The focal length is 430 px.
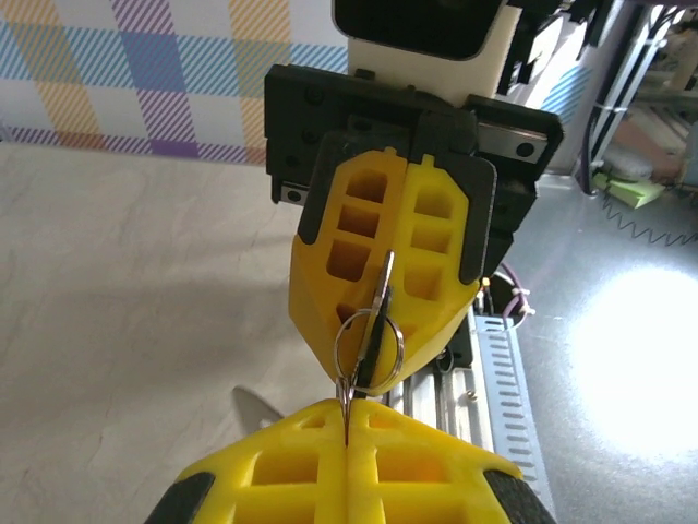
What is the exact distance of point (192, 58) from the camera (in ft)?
2.157

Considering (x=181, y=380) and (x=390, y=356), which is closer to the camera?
(x=390, y=356)

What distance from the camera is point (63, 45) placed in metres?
0.664

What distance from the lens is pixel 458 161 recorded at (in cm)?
12.5

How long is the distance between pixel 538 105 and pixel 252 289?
1.175 feet

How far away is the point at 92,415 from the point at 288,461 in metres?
0.380

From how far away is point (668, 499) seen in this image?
1.124 ft

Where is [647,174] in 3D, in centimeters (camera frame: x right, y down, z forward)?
(46.8, -13.8, 65.2)

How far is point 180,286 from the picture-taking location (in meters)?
0.487

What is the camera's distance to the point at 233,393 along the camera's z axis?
0.393 m

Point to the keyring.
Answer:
[377, 317]

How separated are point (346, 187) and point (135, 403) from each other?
0.355m

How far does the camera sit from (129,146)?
77.6cm

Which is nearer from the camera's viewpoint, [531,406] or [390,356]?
[390,356]

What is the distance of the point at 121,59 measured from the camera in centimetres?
67.1

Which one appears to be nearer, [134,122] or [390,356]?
[390,356]

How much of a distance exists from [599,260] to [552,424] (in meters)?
0.261

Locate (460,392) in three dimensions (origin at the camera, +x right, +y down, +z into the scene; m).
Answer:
(0.112, 0.122, 0.405)
